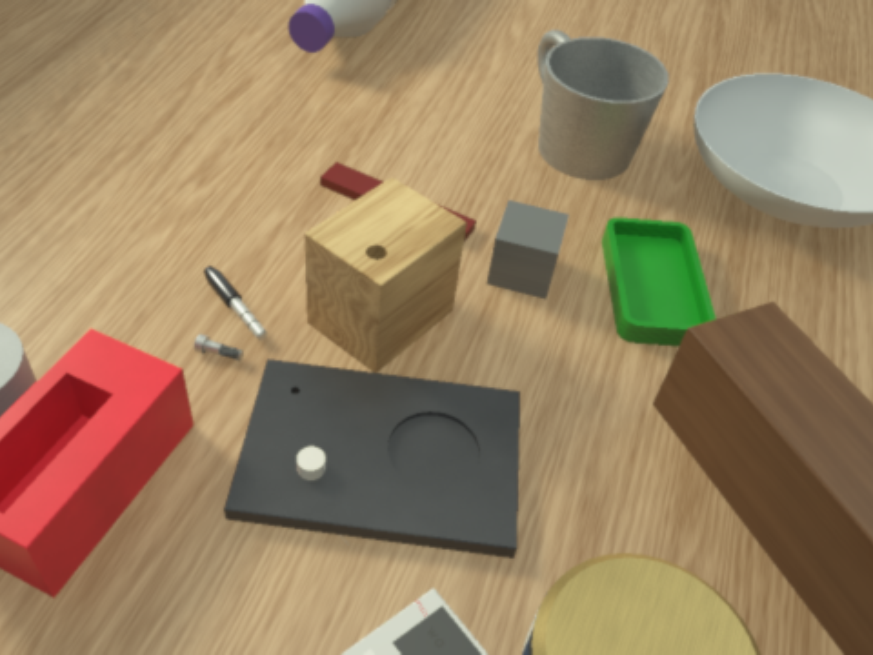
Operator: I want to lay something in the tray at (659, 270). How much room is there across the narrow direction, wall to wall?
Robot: 0.043 m
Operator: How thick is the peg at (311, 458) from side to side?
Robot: 0.012 m
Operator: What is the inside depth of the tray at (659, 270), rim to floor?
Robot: 0.010 m
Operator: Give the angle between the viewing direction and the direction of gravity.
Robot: 43 deg
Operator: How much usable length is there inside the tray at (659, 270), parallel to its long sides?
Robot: 0.080 m
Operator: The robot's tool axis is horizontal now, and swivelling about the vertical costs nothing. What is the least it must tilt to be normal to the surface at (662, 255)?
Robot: 90 deg
